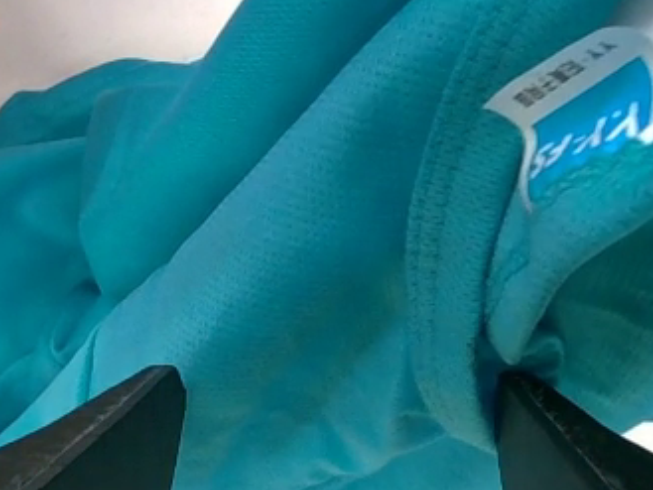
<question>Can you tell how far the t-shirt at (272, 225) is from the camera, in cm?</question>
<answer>13.8 cm.</answer>
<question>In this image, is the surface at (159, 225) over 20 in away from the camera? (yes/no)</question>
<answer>No.</answer>
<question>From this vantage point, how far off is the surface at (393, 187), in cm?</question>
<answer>12.6 cm.</answer>
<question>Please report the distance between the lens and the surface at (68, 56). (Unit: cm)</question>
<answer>35.9 cm.</answer>
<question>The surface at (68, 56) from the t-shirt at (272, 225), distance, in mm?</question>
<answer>258 mm.</answer>
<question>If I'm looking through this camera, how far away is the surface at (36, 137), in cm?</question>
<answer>33.4 cm.</answer>
